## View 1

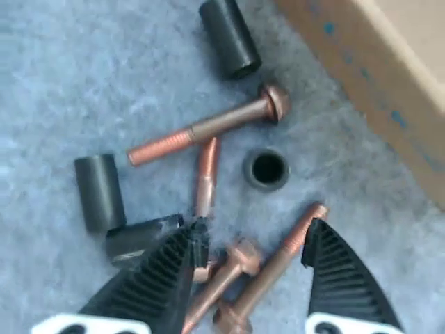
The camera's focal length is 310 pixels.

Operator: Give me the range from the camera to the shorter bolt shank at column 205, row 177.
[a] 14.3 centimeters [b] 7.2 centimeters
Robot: a
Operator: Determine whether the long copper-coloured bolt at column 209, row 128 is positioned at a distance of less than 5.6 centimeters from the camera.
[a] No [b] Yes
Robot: a
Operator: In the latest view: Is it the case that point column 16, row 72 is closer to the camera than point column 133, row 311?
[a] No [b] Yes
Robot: a
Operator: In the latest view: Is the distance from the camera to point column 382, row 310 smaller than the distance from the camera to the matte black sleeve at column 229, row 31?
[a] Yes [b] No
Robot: a
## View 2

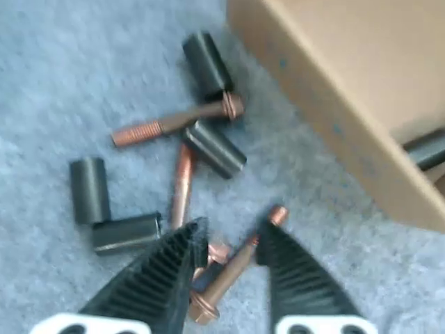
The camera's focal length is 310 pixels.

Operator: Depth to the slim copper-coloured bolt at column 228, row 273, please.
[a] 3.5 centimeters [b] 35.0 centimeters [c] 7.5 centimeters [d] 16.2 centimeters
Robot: d
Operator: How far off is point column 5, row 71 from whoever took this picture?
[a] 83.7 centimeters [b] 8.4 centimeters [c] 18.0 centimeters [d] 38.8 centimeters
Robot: c
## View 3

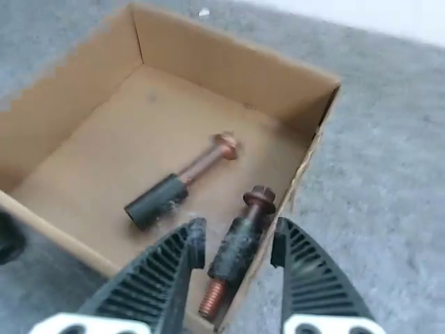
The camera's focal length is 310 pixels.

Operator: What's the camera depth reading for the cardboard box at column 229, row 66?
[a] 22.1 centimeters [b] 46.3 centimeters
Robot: a
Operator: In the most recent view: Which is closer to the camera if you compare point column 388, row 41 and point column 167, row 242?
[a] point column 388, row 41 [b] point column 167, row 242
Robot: b
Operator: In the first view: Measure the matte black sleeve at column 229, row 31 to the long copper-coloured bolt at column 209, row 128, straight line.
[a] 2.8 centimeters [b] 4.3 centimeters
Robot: b
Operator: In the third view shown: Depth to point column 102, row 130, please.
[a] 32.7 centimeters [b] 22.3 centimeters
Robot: b
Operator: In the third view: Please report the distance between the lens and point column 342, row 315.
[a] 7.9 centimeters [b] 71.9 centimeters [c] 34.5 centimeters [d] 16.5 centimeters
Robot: a
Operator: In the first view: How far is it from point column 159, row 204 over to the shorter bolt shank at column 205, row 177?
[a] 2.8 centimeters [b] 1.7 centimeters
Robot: a
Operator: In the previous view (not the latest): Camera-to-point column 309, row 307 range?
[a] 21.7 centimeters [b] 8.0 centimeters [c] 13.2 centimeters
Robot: b
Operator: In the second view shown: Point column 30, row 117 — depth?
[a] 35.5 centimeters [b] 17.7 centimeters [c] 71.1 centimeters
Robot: b
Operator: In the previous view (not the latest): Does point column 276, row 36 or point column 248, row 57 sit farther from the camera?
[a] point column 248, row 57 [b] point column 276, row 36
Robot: a
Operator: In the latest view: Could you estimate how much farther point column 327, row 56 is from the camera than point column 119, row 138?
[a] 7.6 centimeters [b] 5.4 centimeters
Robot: b
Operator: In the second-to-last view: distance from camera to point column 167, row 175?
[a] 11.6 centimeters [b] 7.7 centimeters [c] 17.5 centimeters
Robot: c
